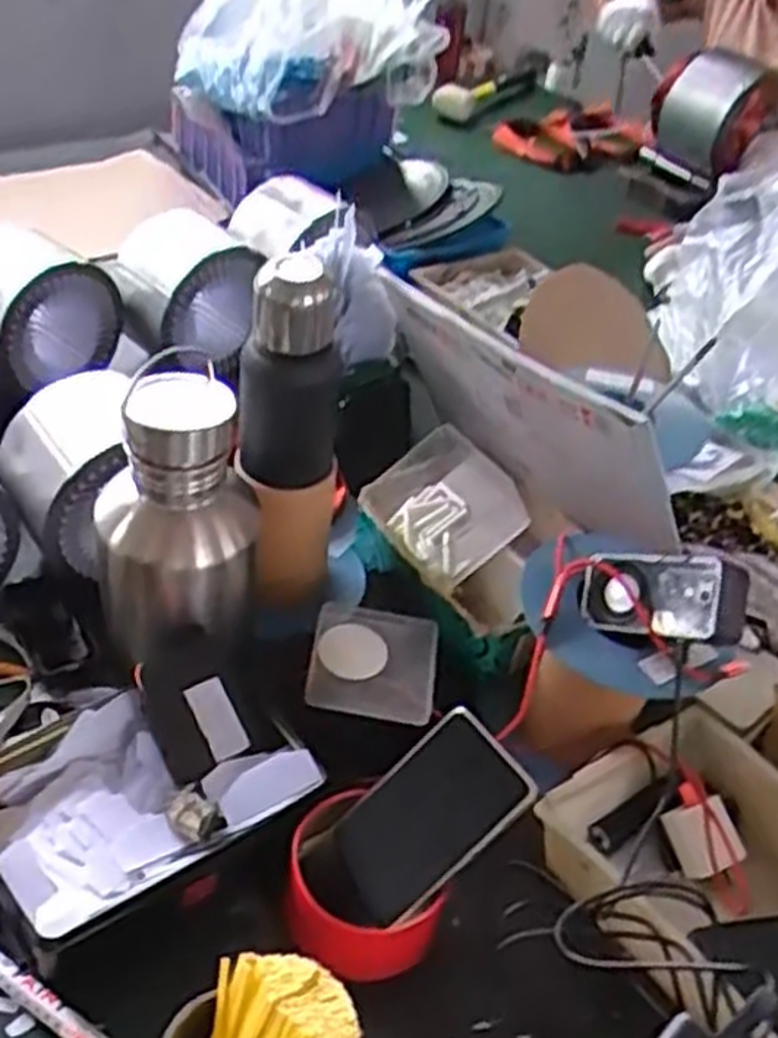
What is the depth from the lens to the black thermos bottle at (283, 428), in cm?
77.5
